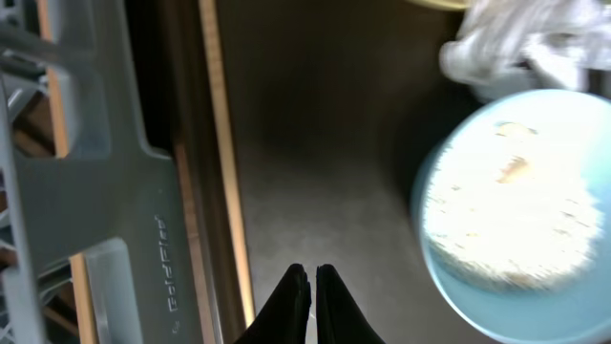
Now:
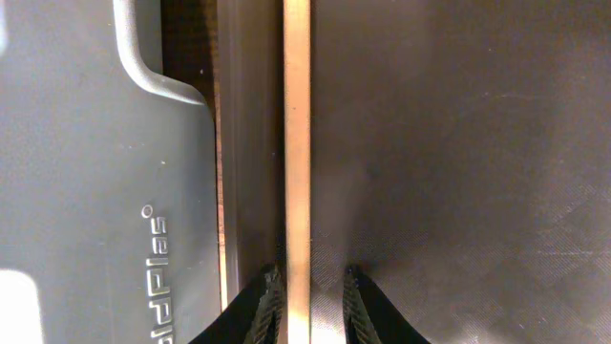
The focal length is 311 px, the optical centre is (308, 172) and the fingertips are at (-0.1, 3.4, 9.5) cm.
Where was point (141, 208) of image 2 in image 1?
[154, 215]
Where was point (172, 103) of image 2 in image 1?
[160, 160]
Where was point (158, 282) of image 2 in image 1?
[165, 254]
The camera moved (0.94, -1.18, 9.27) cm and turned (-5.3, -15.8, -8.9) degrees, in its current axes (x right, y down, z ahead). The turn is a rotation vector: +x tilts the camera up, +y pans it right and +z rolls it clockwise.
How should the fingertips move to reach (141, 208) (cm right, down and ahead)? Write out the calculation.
Same point in image 1: (154, 215)
Lens distortion: small
Without the rotation = (154, 215) rotated by (5.3, 15.8, 8.9) degrees = (248, 168)
Disparity in x = 248 - 141 = 107 px
Pixels from centre = 248 - 308 = -60 px
Depth = (focal length * move right - pixels from centre * move ahead) / disparity = (311 * 0.94 - (-60) * 9.27) / 107 = (292.34 - (-556.2)) / 107 = 848.54 / 107 = 7.9 cm
Right of the camera = (x - centre x) * depth / focal length = (141 - 308) * 7.9 / 311 = -4.2 cm
Down from the camera = (y - centre y) * depth / focal length = (208 - 172) * 7.9 / 311 = 0.9 cm
Offset = (right, down, depth) - fingertips = (-4.2, 0.9, 7.9) - (-0.1, 3.4, 9.5) = (-4.1, -2.5, -1.6) cm
Between the fingers? no
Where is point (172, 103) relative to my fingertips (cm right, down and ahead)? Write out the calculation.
Same point in image 1: (160, 160)
Lens distortion: small
Without the rotation = (160, 160) rotated by (5.3, 15.8, 8.9) degrees = (259, 118)
Disparity in x = 259 - 172 = 87 px
Pixels from centre = 259 - 308 = -49 px
Depth = (focal length * move right - pixels from centre * move ahead) / disparity = (311 * 0.94 - (-49) * 9.27) / 87 = (292.34 - (-454.23)) / 87 = 746.57 / 87 = 8.6 cm
Right of the camera = (x - centre x) * depth / focal length = (172 - 308) * 8.6 / 311 = -3.8 cm
Down from the camera = (y - centre y) * depth / focal length = (103 - 172) * 8.6 / 311 = -1.9 cm
Offset = (right, down, depth) - fingertips = (-3.8, -1.9, 8.6) - (-0.1, 3.4, 9.5) = (-3.7, -5.3, -0.9) cm
Between the fingers? no
